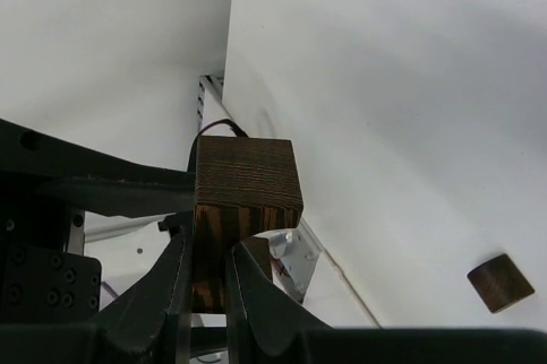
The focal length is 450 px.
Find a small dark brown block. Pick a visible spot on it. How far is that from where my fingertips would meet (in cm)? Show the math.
Where the fingertips would meet: at (207, 246), depth ~ 14.9 cm
Small dark brown block: at (497, 280), depth ~ 29.6 cm
Ahead = object depth - fingertip depth = 29.6 - 14.9 = 14.7 cm
Right of the fingertips ~ 19.2 cm
Down from the fingertips ~ 4.5 cm
Straight-line distance = sqrt(ahead**2 + right**2 + down**2) = sqrt(14.7**2 + 19.2**2 + 4.5**2) = 24.6 cm
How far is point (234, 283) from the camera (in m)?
0.101
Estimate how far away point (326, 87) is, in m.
0.464
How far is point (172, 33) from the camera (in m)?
0.762
